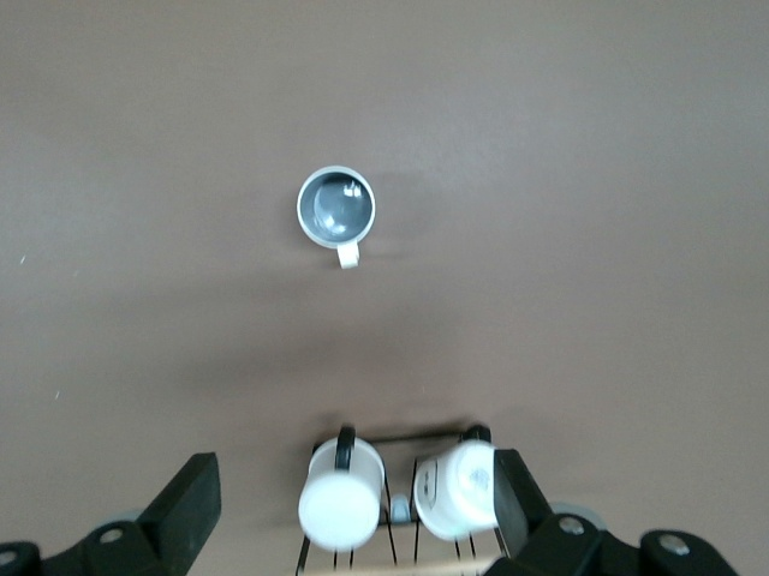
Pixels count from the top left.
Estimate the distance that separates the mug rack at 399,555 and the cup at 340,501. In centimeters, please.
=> ~20.3 centimetres
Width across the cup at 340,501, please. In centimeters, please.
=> ~8.1 centimetres
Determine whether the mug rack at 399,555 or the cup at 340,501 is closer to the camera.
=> the cup
